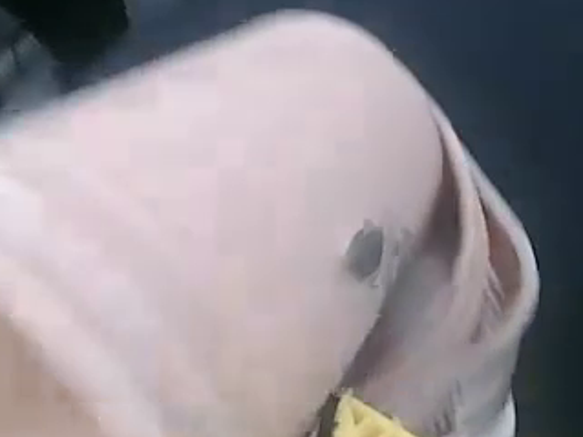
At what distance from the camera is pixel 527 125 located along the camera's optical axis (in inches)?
13.90

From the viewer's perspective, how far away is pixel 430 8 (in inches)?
15.18

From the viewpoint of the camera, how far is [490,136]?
1.166 feet

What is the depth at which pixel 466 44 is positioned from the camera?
37.4 cm

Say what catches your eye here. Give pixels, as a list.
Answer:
- tilted paper cup (95,267)

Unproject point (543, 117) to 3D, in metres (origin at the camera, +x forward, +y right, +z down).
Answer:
(0.352, 0.107, -0.042)

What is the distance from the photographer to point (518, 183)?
1.131 ft

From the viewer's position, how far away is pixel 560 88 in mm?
355

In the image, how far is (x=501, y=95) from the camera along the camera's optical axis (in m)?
0.361

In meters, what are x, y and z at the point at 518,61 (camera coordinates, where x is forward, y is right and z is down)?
(0.365, 0.099, -0.068)

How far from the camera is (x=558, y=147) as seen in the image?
0.346 metres
